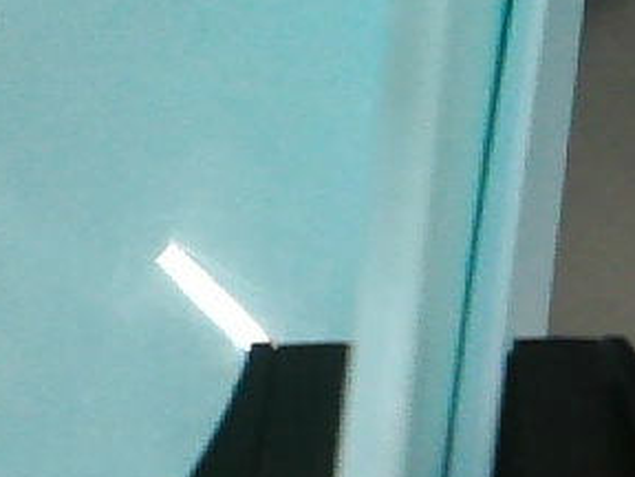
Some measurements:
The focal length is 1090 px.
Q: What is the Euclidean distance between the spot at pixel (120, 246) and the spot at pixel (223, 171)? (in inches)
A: 1.0
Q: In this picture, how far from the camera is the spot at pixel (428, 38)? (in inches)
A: 3.5
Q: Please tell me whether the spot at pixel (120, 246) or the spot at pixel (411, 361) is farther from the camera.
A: spot at pixel (120, 246)
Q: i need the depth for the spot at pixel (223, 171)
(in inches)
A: 8.2
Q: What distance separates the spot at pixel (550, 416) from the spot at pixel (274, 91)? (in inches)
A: 4.8
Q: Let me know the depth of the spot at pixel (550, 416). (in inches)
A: 3.8
